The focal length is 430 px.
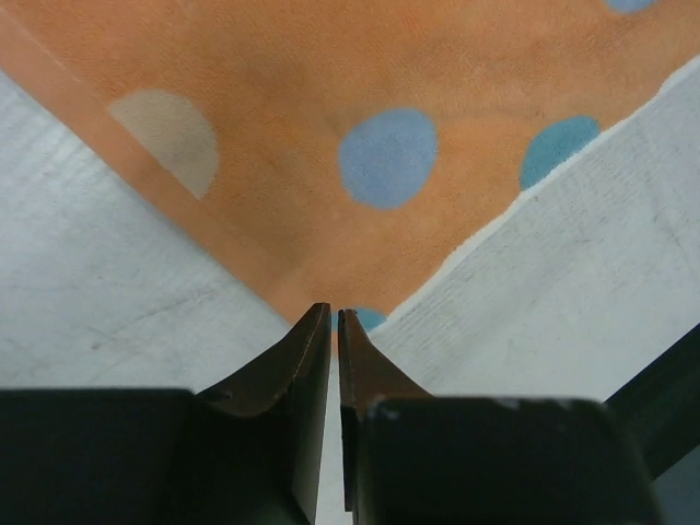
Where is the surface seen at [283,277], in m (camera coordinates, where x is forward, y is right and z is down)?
(0.187, -0.028, 0.004)

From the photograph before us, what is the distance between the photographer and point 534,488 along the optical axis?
0.029 metres

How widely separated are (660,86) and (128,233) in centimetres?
24.6

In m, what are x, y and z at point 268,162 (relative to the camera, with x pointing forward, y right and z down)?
(0.165, -0.030, -0.040)

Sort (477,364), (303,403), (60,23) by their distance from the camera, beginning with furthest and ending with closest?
(477,364)
(60,23)
(303,403)

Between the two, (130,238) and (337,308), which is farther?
(337,308)

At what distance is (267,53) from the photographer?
5.90 inches

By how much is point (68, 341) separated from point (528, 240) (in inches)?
8.45

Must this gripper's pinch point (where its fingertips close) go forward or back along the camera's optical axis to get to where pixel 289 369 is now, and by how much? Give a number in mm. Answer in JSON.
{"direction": "back", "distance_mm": 58}

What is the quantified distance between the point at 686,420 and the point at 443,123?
0.329 m

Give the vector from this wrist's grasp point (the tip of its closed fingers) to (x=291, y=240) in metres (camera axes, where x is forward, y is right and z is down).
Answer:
(0.032, -0.019, -0.029)

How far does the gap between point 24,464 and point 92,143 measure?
0.474 ft

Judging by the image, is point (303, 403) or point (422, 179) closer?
point (303, 403)

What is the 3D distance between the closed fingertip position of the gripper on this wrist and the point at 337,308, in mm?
53

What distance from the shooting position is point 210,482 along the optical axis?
4.5 centimetres

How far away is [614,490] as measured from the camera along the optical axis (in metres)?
0.029

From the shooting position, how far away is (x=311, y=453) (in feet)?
0.380

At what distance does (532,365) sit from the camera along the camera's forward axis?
0.845 feet

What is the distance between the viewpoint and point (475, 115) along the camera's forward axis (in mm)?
181

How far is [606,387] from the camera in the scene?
0.289 m

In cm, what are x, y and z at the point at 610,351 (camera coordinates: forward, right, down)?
(27.4, 16.9, 5.4)

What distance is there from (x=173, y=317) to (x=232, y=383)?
111 millimetres

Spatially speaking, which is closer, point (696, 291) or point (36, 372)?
point (36, 372)

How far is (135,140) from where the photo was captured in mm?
150

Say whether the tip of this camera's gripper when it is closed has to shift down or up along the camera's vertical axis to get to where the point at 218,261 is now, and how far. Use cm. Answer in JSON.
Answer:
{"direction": "up", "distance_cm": 1.9}

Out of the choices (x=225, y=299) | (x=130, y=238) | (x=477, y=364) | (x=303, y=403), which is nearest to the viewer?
(x=303, y=403)

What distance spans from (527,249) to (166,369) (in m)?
0.184
